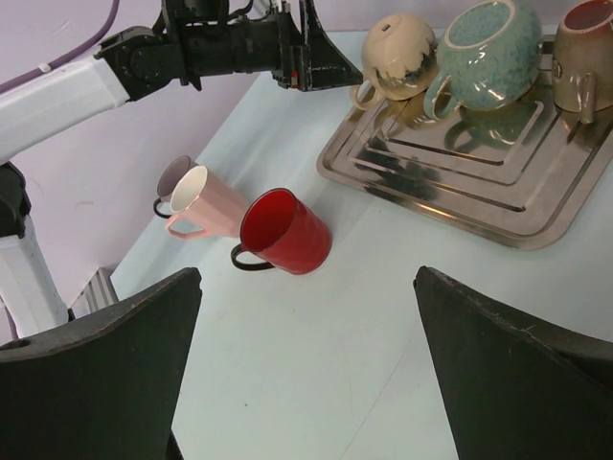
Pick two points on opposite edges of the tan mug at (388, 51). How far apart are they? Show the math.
Actual size ~ 10.7 cm
Edges: (380, 20), (401, 100)
Size in the image = sqrt((401 - 380)**2 + (100 - 20)**2) = 83 px
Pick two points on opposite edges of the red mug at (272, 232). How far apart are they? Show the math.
Actual size ~ 11.7 cm
Edges: (243, 222), (328, 252)
Size in the image = sqrt((328 - 243)**2 + (252 - 222)**2) = 90 px
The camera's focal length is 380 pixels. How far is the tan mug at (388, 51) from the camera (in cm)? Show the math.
Depth = focal length * actual size / size in the image = 380 * 10.7 / 83 = 49.0 cm
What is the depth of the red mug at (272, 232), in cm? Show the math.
Depth = focal length * actual size / size in the image = 380 * 11.7 / 90 = 49.4 cm
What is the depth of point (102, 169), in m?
0.811
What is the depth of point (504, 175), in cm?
38.9
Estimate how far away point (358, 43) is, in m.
0.683
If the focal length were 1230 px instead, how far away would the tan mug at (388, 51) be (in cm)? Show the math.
Depth = focal length * actual size / size in the image = 1230 * 10.7 / 83 = 158.6 cm
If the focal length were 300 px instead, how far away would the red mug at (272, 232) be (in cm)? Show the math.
Depth = focal length * actual size / size in the image = 300 * 11.7 / 90 = 39.0 cm
